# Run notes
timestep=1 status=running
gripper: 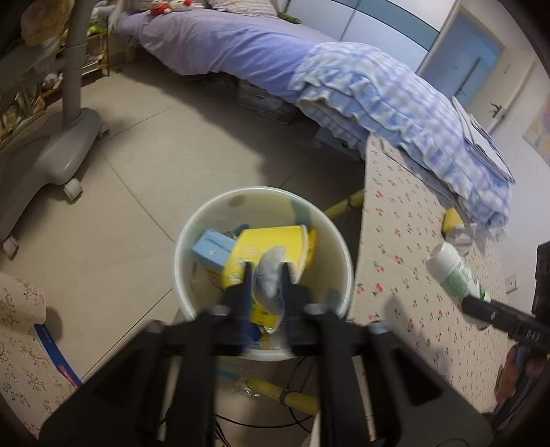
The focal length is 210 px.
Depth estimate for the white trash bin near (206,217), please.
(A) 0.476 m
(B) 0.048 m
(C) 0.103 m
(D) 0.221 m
D
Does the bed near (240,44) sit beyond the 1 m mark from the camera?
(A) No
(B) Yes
A
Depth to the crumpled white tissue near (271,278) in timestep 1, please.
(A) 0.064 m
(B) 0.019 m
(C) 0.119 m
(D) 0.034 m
C
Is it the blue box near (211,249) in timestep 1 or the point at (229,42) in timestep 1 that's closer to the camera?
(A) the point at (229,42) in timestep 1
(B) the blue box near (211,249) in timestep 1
B
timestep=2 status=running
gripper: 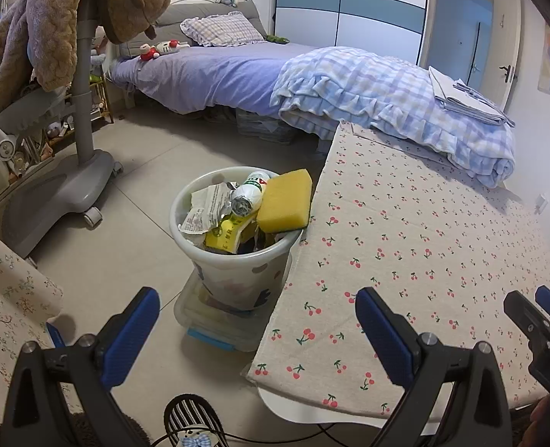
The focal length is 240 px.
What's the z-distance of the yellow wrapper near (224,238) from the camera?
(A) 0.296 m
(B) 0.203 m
A
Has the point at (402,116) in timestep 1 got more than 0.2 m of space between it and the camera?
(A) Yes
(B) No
A
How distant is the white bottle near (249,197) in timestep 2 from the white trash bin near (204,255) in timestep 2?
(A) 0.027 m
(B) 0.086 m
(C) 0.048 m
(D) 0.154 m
B
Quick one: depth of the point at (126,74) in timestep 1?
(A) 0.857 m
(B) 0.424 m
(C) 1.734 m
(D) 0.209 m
A
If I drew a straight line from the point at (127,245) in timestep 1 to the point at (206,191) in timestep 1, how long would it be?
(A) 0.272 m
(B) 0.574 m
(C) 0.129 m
A
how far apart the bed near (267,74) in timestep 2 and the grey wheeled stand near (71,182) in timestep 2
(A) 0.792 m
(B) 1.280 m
A
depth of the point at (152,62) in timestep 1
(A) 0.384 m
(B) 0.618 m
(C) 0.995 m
C
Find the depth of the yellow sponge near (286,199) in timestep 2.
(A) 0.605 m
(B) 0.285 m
B
